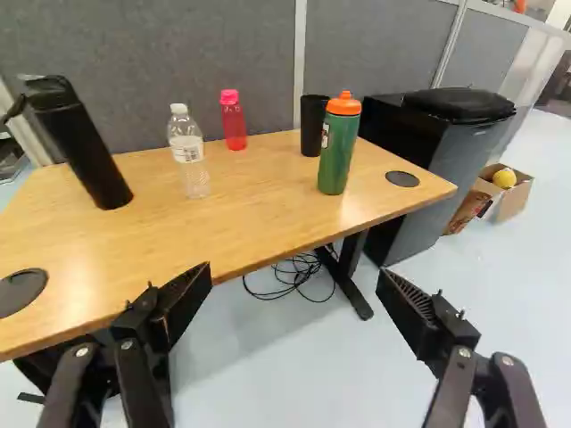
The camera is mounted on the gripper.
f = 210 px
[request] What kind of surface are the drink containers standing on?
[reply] They are standing on a light brown wooden tabletop.
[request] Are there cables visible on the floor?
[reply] Yes, black cables.
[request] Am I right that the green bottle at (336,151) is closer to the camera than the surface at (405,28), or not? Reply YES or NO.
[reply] YES
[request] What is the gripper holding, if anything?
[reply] The gripper is not holding anything; its jaws are open and empty.
